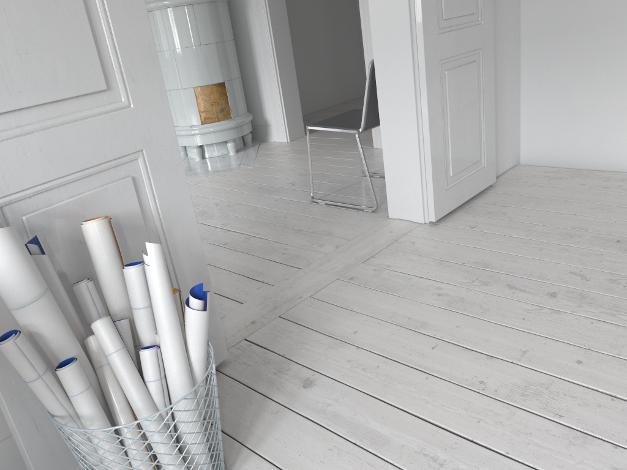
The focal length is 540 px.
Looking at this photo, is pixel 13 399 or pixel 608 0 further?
pixel 608 0

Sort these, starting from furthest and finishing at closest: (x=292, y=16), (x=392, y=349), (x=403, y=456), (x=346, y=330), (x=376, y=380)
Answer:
(x=292, y=16) > (x=346, y=330) > (x=392, y=349) > (x=376, y=380) > (x=403, y=456)

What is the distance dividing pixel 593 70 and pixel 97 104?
2.71 meters

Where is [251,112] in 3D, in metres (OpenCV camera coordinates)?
(-0.59, -1.15, 5.18)

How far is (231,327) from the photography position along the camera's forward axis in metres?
2.04

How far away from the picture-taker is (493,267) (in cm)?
220

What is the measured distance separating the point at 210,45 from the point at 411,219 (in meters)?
2.61

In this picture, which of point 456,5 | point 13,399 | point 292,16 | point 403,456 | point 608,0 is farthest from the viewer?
point 292,16

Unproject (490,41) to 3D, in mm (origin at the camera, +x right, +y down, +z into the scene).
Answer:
(912, -984, 2794)

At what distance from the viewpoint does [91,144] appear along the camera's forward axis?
52.5 inches

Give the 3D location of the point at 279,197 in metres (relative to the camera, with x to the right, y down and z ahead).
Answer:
(-0.22, -0.22, 3.47)

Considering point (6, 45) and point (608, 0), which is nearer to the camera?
point (6, 45)

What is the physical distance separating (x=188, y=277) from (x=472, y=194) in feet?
5.89

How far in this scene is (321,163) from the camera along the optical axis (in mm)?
4122

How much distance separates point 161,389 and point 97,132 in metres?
0.64

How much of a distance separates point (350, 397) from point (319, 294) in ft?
2.18

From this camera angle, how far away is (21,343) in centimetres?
107

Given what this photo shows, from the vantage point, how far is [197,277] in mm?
1672

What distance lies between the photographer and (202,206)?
353 centimetres

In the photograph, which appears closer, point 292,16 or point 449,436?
point 449,436

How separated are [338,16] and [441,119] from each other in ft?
14.3

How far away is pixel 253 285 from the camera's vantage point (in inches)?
92.9

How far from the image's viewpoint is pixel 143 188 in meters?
1.48
